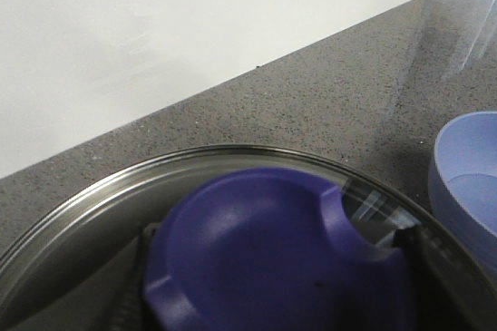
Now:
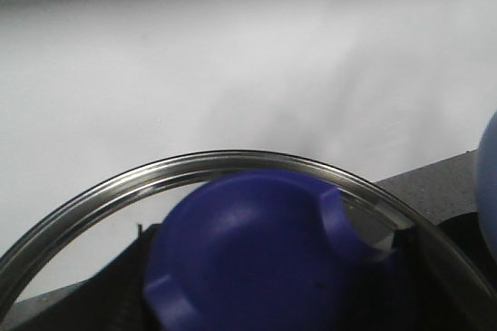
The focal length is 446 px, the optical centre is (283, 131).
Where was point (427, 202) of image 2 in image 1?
[201, 138]
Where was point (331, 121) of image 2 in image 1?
[16, 41]
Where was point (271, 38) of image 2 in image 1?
out of view
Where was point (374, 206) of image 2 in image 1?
moved
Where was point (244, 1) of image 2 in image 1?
out of view
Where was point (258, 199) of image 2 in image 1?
moved
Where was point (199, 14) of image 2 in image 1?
out of view
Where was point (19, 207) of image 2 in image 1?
out of view
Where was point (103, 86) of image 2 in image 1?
out of view
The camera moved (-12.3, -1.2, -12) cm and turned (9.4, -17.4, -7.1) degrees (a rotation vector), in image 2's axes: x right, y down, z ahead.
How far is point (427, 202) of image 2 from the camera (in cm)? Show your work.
Match in image 1: (201, 138)
Lens distortion: small
Without the rotation = (201, 138) rotated by (-9.4, 17.4, 7.1) degrees = (333, 210)
Shift in x = 333 - 427 = -94 px
Pixels from centre = 333 - 283 = 50 px
Depth = (focal length * move right - pixels from centre * move ahead) / shift = (446 * (-12.3) - 50 * (-12)) / (-94) = (-5485.8 - (-600)) / (-94) = -4885.8 / (-94) = 52.0 cm
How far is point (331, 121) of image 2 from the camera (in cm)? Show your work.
Match in image 1: (16, 41)
Lens distortion: small
Without the rotation = (16, 41) rotated by (-9.4, 17.4, 7.1) degrees = (186, 101)
Shift in x = 186 - 331 = -145 px
Pixels from centre = 186 - 283 = -97 px
Depth = (focal length * move right - pixels from centre * move ahead) / shift = (446 * (-12.3) - (-97) * (-12)) / (-145) = (-5485.8 - 1164) / (-145) = -6649.8 / (-145) = 45.9 cm
